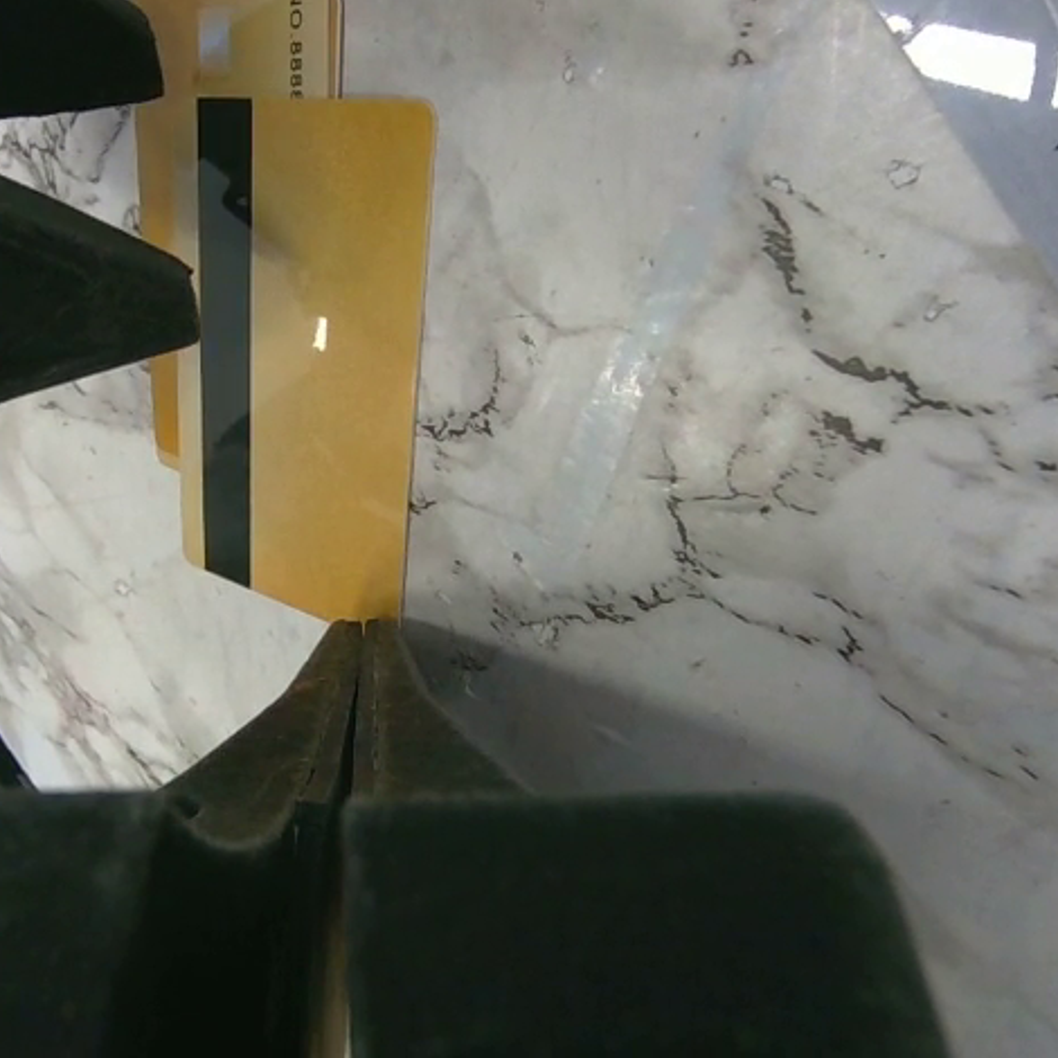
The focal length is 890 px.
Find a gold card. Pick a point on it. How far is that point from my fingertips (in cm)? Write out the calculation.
Where the fingertips would meet: at (368, 639), depth ~ 14.9 cm
Gold card: at (300, 377), depth ~ 15.0 cm
Ahead = object depth - fingertip depth = 15.0 - 14.9 = 0.1 cm
Right of the fingertips ~ -1.2 cm
Down from the fingertips ~ -4.4 cm
Distance = sqrt(ahead**2 + right**2 + down**2) = sqrt(0.1**2 + (-1.2)**2 + (-4.4)**2) = 4.6 cm
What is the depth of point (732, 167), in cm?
9.6
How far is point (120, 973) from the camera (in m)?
0.032
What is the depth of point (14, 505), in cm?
25.5
